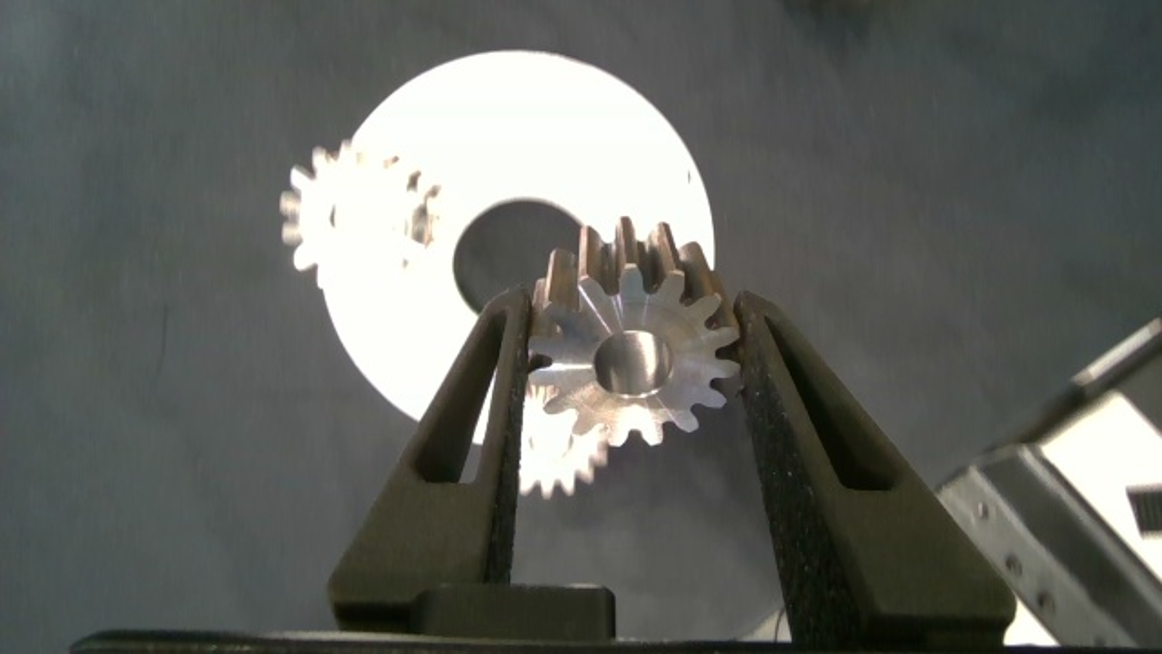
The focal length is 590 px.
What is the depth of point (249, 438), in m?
0.221
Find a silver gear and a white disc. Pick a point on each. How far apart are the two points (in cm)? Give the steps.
Silver gear: pixel (630, 302), depth ≈ 10.7 cm
White disc: pixel (521, 126), depth ≈ 19.3 cm
Gap in the image plane ≈ 6.8 cm
Depth gap = 19.3 − 10.7 = 8.6 cm
Total distance = √(gap in the image plane² + depth gap²) = √(6.8² + 8.6²) = 11.0 cm
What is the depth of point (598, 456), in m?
0.221
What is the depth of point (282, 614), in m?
0.247
